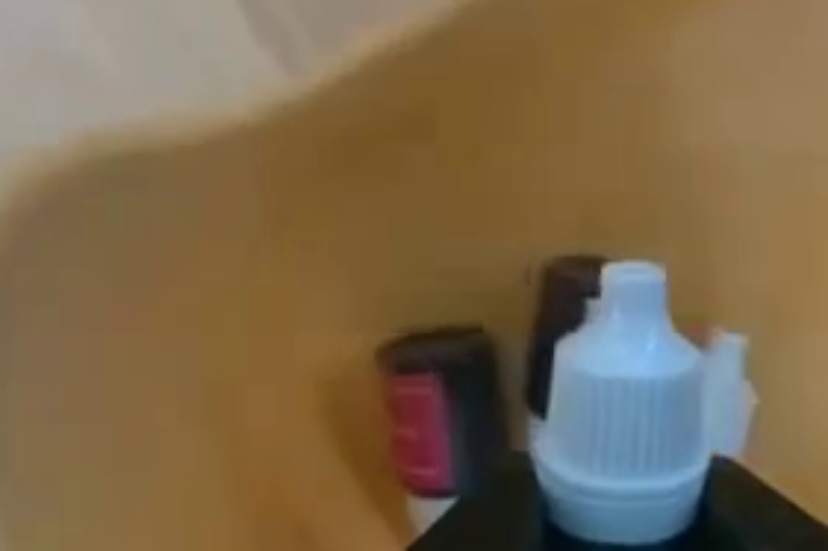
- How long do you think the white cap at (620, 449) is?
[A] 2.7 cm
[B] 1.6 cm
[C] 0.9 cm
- A
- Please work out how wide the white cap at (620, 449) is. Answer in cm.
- 1.5 cm
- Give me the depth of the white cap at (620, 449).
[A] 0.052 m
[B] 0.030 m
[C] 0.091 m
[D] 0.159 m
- C
